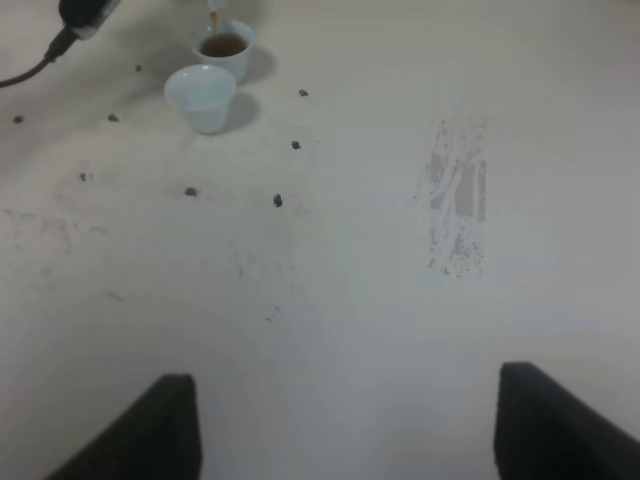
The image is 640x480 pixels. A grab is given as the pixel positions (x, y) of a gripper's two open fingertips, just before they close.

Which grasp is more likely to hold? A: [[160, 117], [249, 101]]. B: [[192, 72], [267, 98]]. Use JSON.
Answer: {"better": "A", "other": "slips"}

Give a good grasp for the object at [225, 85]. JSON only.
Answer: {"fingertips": [[159, 117], [250, 102]]}

